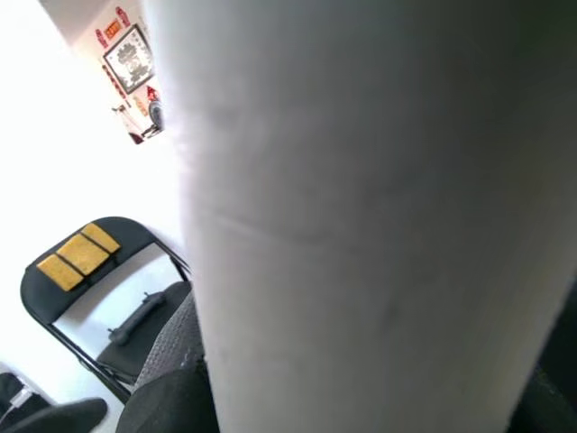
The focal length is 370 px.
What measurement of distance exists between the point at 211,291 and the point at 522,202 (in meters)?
0.048

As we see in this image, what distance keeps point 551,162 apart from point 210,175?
0.046 m

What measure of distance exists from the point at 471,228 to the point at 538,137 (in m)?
0.014

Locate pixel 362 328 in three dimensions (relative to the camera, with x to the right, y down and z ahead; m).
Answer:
(0.010, 0.016, 0.052)

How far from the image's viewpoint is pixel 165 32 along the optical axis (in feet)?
0.174

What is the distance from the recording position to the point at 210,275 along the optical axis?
60 mm

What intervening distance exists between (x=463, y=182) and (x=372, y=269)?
16mm

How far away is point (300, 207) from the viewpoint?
5.0 cm

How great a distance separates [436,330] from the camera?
0.169ft

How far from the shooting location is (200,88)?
0.174ft

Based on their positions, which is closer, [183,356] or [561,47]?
[561,47]

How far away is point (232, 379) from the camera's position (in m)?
0.062

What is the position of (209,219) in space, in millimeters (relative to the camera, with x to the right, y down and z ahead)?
(-13, 1, 57)

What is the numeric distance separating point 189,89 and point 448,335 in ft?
0.170

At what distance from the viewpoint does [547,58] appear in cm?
4.3

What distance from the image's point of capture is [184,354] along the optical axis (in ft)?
0.215

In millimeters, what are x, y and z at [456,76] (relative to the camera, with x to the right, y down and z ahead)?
(20, -16, 43)

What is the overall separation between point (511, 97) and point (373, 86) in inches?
0.64

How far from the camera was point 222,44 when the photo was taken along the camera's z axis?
0.049m

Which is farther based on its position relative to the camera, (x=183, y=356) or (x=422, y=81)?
(x=183, y=356)
